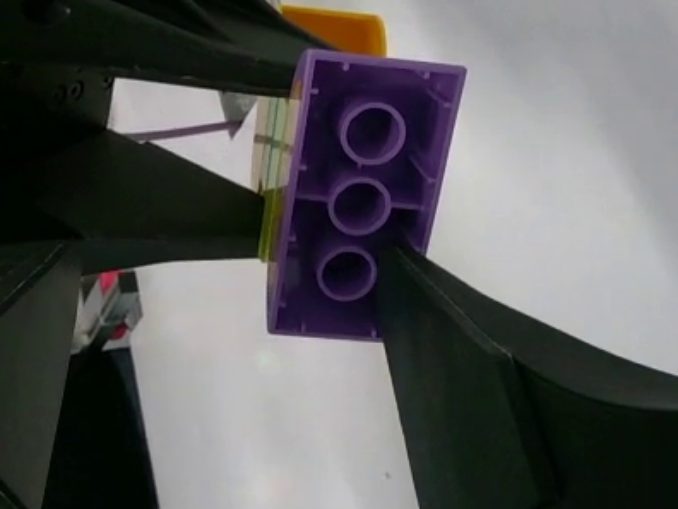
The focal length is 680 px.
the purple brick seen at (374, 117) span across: 1.2 inches.
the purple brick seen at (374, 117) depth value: 5.4 inches.
